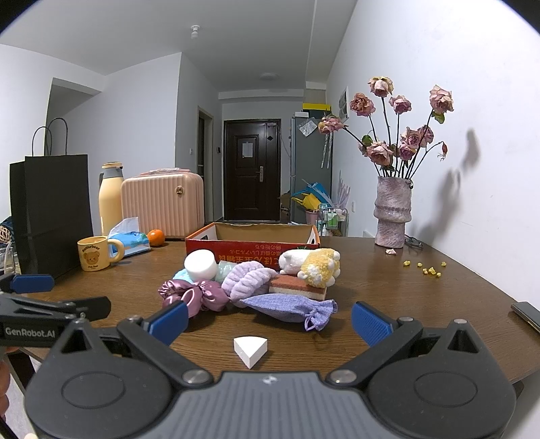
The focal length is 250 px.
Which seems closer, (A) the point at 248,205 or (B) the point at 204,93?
(B) the point at 204,93

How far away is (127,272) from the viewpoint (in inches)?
22.40

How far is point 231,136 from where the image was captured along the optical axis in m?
4.852

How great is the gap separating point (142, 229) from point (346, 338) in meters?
0.795

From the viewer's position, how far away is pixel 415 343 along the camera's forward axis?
7.6 centimetres

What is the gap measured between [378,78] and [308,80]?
3.546 m

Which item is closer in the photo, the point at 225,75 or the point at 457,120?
the point at 457,120

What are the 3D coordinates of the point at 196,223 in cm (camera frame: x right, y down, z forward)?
(-26.6, -7.5, 87.3)

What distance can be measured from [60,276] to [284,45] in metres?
3.394

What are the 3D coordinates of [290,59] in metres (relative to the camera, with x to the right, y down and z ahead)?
(0.280, -2.676, 2.928)

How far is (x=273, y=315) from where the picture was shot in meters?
0.372

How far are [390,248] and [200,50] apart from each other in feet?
10.957

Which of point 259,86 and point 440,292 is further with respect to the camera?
point 259,86

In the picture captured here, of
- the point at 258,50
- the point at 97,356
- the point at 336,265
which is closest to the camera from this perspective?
the point at 97,356

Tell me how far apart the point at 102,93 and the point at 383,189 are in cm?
397.7

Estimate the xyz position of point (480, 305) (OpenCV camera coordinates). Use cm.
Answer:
(45.1, 13.1, 38.7)

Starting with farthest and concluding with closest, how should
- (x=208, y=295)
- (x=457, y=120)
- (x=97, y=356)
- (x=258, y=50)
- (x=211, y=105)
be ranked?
(x=211, y=105) > (x=258, y=50) > (x=457, y=120) > (x=208, y=295) > (x=97, y=356)

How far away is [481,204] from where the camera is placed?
53.3cm

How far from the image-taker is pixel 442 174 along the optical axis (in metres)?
0.738

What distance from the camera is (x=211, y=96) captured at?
3.948 m

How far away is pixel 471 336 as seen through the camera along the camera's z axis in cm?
6.4

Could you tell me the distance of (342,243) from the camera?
0.843m

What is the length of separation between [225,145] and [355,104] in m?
4.733
